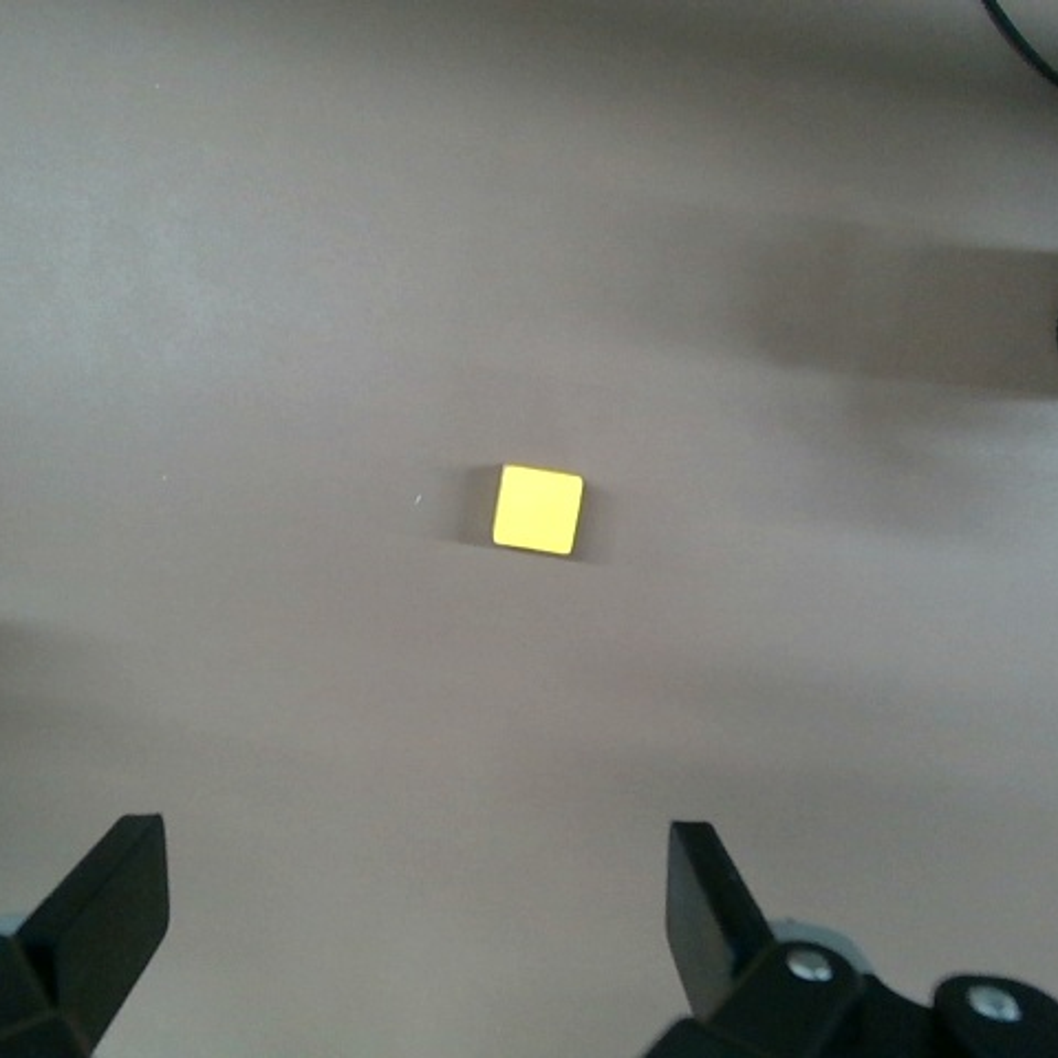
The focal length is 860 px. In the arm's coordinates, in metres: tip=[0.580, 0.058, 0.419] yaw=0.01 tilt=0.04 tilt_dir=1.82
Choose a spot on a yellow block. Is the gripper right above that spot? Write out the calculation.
Yellow block: at (538, 508)
Where the gripper would land: (465, 568)
Error right in the image ≈ 0.047 m
Error up in the image ≈ 0.044 m
Image right, in the arm's axes = (cos(yaw), sin(yaw)) = (cos(0.01), sin(0.01)) = (1.000, 0.010)
Image up, in the arm's axes = (-sin(yaw), cos(yaw)) = (-0.010, 1.000)
Move = error right · image right + error up · image up = 0.047 · (1.000, 0.010) + 0.044 · (-0.010, 1.000) = (0.047, 0.044) m
New position = tip + move = (0.580, 0.058) + (0.047, 0.044) = (0.627, 0.102) m
Distance to move = √(0.047² + 0.044²) = 0.064 m
Lined up (within 0.02 m)? 0.064 ≥ 0.02, so no
